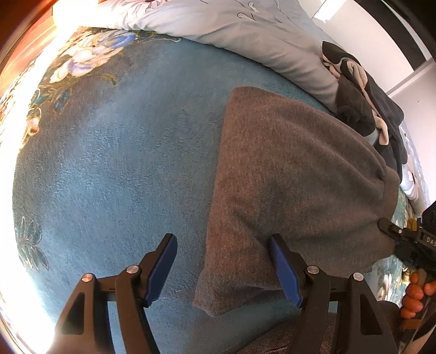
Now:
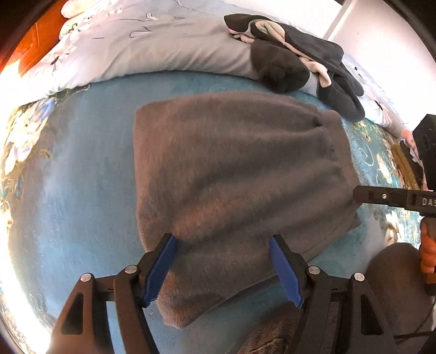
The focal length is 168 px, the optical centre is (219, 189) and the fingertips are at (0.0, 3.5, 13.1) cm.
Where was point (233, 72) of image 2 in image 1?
[317, 96]
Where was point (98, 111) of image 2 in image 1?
[186, 66]
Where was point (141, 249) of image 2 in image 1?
[198, 221]
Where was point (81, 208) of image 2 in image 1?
[140, 149]
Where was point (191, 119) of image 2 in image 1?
[292, 120]
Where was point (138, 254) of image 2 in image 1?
[193, 225]
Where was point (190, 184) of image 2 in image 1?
[283, 174]
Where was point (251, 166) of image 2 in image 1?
[329, 186]
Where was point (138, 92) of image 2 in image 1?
[232, 70]
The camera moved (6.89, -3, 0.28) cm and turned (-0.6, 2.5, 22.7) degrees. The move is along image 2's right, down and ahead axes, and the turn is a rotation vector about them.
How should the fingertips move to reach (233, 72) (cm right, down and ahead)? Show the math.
In image 1: (317, 96)
Lens distortion: too large to triangulate
Depth by eye ~ 24.0 cm
Right of the camera ~ 2.5 cm
Down from the camera ~ -20.4 cm
From the fingertips = (right, down, depth) - fingertips = (2.5, -20.4, 24.0) - (0.0, 3.5, 13.1) = (2.5, -23.9, 10.9) cm
Would closing now pinch that exact spot? no
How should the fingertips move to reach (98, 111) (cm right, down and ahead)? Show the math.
In image 1: (186, 66)
Lens distortion: too large to triangulate
Depth by eye ~ 20.0 cm
Right of the camera ~ -20.0 cm
Down from the camera ~ -12.9 cm
From the fingertips = (right, down, depth) - fingertips = (-20.0, -12.9, 20.0) - (0.0, 3.5, 13.1) = (-20.0, -16.4, 6.9) cm
Would closing now pinch that exact spot? no
